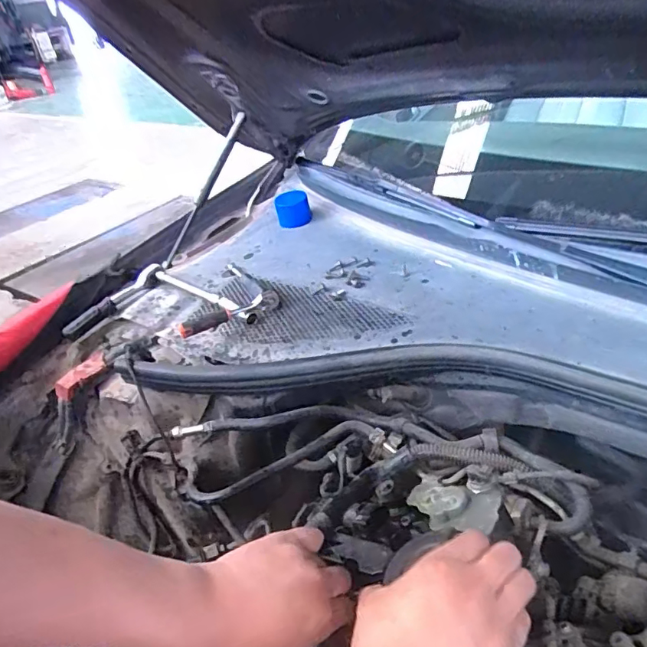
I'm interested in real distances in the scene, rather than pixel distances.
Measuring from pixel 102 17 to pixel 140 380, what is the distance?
53.0 cm

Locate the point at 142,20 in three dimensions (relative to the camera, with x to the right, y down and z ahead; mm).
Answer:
(-261, -436, 732)

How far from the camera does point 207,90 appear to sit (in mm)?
878

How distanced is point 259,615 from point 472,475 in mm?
285

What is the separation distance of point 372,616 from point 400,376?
307 millimetres

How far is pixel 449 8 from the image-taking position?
0.545 metres

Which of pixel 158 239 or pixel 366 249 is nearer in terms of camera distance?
pixel 366 249

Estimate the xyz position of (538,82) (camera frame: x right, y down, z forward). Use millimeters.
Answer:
(269, -301, 636)

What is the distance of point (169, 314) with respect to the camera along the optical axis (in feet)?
2.589

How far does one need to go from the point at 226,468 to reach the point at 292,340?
0.201m

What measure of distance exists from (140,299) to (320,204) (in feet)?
1.309

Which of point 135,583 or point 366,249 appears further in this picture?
point 366,249

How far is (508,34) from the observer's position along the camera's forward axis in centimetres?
57.6

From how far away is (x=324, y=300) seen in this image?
2.400 feet

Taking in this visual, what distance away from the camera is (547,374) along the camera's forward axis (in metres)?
0.550

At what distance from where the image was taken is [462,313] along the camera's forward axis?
2.239 feet

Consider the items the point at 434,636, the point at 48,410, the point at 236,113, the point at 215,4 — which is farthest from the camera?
the point at 236,113

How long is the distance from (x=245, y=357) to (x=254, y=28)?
465mm

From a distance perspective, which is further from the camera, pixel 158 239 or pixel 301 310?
pixel 158 239

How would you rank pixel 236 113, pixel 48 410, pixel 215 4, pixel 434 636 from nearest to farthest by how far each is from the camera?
pixel 434 636 < pixel 215 4 < pixel 48 410 < pixel 236 113

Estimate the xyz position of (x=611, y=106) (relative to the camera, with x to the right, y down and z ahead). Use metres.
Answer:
(0.961, -0.725, 1.696)

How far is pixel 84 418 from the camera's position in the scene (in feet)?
2.448

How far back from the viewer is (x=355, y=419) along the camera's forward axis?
66.0 cm
